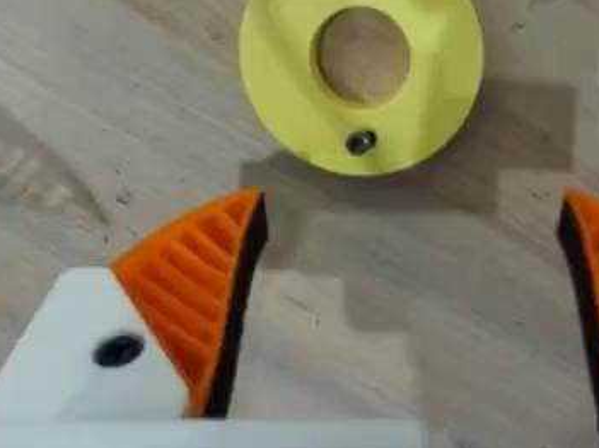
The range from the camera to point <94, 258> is 29.3 centimeters.
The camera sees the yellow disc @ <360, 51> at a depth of 23.9 centimeters.
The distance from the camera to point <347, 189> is 26.0 centimeters.
